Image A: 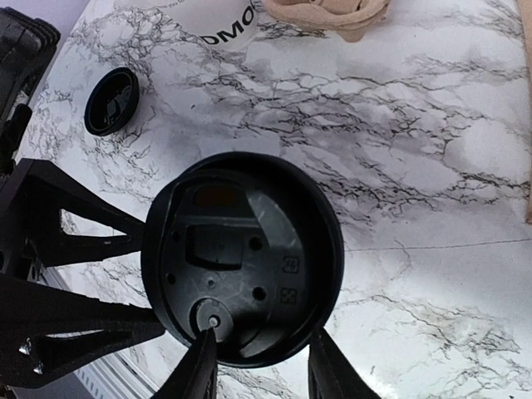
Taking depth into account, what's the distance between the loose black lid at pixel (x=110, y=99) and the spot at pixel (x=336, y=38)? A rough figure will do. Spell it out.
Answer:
Twenty-eight centimetres
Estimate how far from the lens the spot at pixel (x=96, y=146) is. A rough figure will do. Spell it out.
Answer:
Thirty-three centimetres
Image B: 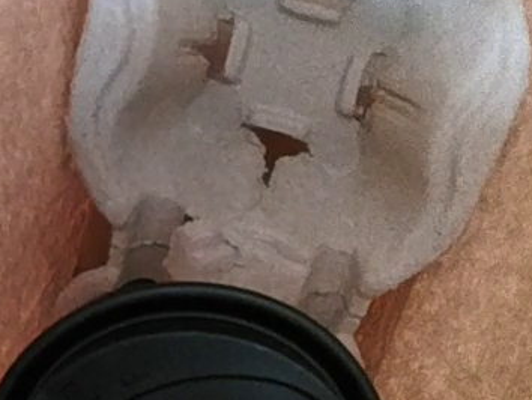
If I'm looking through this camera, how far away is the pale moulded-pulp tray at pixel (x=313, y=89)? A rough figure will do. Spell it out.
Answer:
Twelve centimetres
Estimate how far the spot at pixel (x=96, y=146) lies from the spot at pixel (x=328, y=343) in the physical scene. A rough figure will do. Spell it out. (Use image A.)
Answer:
Thirty-six centimetres
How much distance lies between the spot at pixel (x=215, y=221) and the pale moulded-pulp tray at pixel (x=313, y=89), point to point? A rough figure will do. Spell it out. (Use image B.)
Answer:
Four centimetres
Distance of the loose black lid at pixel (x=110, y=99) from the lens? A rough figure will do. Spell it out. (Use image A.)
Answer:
Thirty-two centimetres
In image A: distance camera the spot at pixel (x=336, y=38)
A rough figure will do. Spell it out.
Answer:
Twenty-two centimetres
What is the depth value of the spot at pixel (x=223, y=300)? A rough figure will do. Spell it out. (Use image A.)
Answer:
Ten centimetres
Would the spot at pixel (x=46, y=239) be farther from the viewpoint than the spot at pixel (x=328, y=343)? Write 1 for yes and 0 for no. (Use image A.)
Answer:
1
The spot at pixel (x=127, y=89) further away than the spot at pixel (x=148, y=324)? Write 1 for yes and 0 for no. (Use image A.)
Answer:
1
